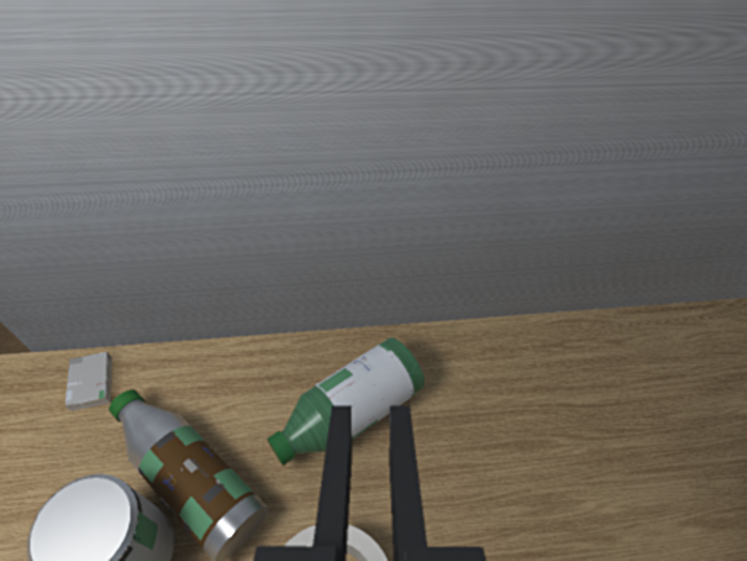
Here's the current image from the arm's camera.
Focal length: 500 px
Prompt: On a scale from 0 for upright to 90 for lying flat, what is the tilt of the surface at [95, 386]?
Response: about 90 degrees

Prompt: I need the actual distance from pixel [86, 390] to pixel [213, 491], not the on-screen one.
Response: about 19.5 centimeters

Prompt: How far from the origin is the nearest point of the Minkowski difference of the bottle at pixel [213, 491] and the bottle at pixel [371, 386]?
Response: about 3.4 centimeters

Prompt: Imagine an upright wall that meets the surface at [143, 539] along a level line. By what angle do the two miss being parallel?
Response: about 0 degrees

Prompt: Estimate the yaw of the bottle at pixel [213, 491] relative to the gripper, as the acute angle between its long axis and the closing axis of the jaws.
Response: about 41 degrees

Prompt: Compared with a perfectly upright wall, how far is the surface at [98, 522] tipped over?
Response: about 90 degrees

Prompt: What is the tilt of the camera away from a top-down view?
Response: about 37 degrees

